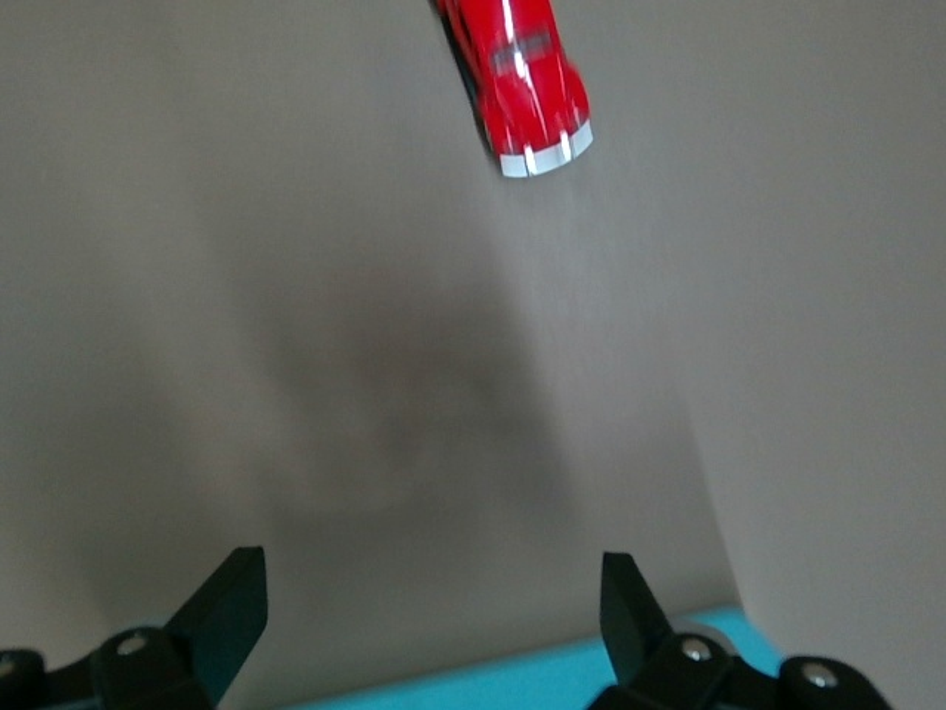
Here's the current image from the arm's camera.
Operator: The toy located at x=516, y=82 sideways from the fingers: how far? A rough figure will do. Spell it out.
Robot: Three centimetres to the right.
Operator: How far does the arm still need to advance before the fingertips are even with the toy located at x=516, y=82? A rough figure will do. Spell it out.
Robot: Nine centimetres.
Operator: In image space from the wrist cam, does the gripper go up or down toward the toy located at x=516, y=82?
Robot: Up.
